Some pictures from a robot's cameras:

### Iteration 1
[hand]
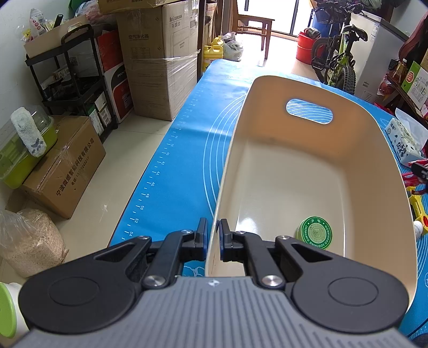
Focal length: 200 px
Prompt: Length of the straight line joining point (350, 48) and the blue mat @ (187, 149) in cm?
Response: 100

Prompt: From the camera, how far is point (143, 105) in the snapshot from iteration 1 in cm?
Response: 99


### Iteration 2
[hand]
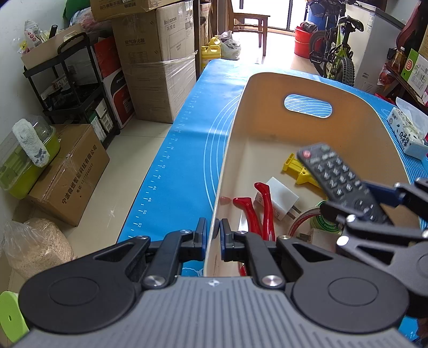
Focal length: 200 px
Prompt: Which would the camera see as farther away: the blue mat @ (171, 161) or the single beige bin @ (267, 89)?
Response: blue mat

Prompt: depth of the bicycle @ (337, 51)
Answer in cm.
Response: 74

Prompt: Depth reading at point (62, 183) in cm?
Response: 59

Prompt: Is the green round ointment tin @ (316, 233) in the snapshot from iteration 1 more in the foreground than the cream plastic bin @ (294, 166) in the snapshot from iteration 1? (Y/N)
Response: Y

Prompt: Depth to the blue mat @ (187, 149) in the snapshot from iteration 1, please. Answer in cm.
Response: 32

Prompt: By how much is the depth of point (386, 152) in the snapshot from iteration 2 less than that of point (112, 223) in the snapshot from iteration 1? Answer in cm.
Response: 50

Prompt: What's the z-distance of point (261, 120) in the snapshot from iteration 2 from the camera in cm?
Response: 31

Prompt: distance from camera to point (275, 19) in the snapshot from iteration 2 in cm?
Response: 224

